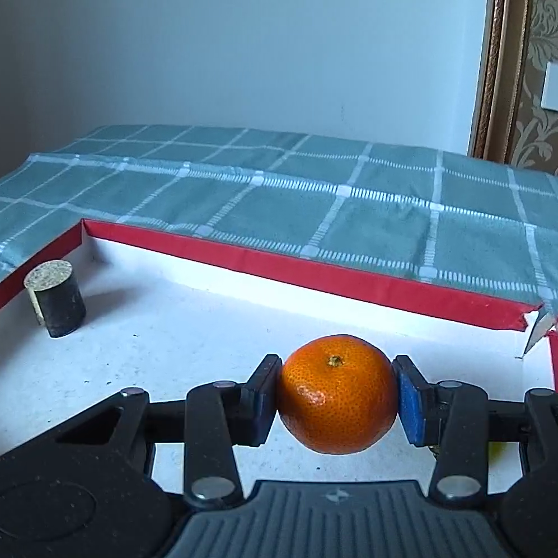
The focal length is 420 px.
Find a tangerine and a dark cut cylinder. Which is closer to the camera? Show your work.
Tangerine: at (336, 395), depth: about 11.1 cm
Dark cut cylinder: at (53, 289), depth: about 19.7 cm
Compare the depths: 11.1 < 19.7
Closer: tangerine
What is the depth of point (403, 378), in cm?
11.5
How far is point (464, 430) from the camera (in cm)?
7.3
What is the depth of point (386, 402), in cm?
11.5
